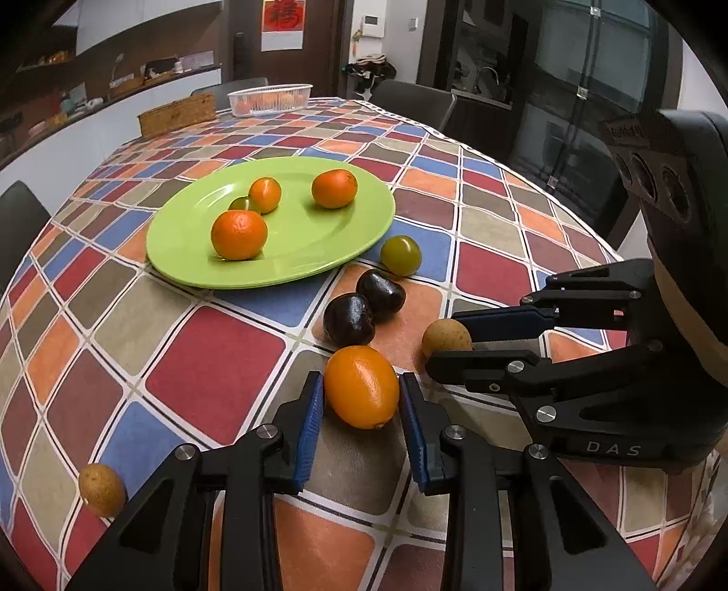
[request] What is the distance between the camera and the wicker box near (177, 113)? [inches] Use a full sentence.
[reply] The estimated depth of the wicker box near (177, 113) from the camera is 21.5 in.
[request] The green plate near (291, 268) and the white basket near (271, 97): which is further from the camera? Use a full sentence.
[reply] Seen from the camera, of the green plate near (291, 268) and the white basket near (271, 97) the further one is the white basket.
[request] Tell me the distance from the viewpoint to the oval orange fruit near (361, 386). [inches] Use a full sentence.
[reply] The estimated depth of the oval orange fruit near (361, 386) from the camera is 4.3 in.
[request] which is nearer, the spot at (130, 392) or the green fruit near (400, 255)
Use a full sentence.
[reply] Between the spot at (130, 392) and the green fruit near (400, 255), the one closer to the camera is the spot at (130, 392).
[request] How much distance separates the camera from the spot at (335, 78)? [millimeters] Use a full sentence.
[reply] The spot at (335, 78) lies at roughly 1708 mm from the camera.
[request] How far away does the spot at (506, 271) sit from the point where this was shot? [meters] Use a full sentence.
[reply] The spot at (506, 271) lies at roughly 0.211 m from the camera.
